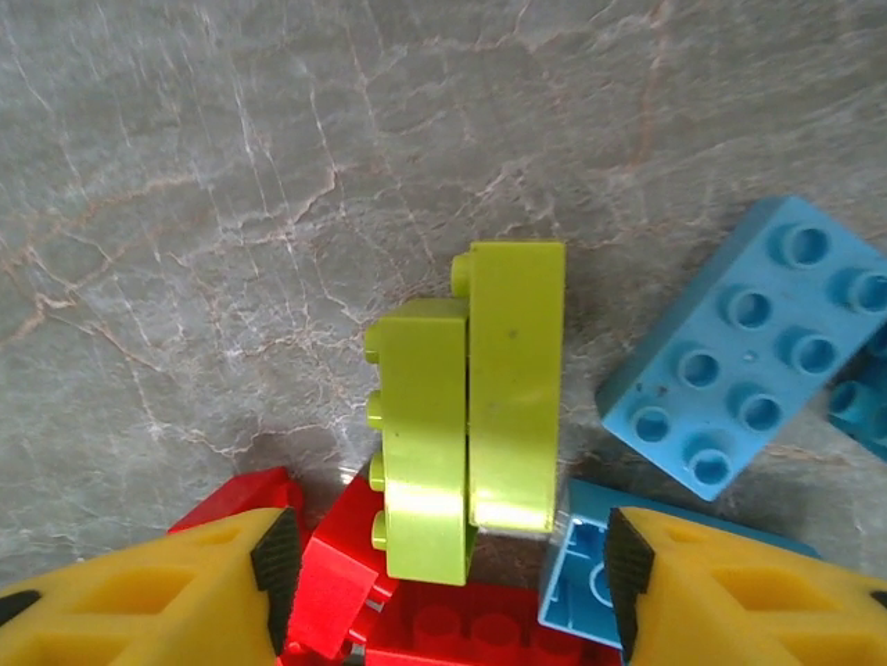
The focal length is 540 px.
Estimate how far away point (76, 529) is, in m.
0.18
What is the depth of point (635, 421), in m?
0.12
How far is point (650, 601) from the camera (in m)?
0.07
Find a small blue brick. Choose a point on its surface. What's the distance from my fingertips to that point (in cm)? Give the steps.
Where the fingertips would meet: at (451, 532), depth ≈ 9.3 cm
Small blue brick: at (786, 301), depth ≈ 11.3 cm
Ahead = object depth − fingertip depth = 11.3 − 9.3 = 2.0 cm
Right of the fingertips ≈ 7.1 cm
Down from the fingertips ≈ -4.1 cm
Total distance = √(ahead² + right² + down²) = √(2.0² + 7.1² + (-4.1)²) = 8.4 cm
